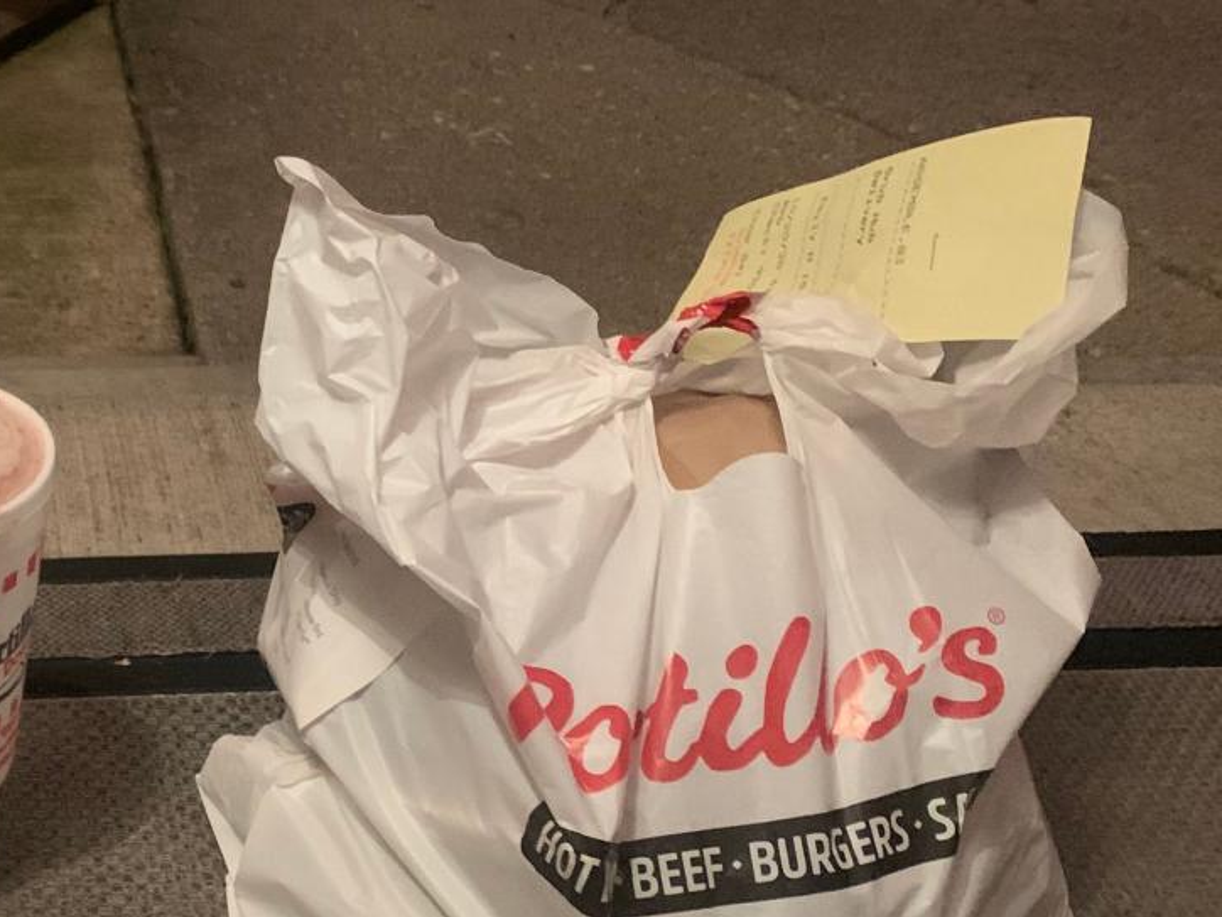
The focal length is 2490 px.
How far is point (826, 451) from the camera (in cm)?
91.9
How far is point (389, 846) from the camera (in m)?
0.923
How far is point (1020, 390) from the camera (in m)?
0.904
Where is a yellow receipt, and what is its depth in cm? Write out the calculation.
Location: (920, 233)
Endpoints: (694, 274), (1076, 203)
Apparent size = sqrt((1076 - 694)**2 + (274 - 203)**2) = 389 px
Physical size ~ 14.4 cm
Distance = focal length * physical size / apparent size = 2490 * 14.4 / 389 = 92.2 cm
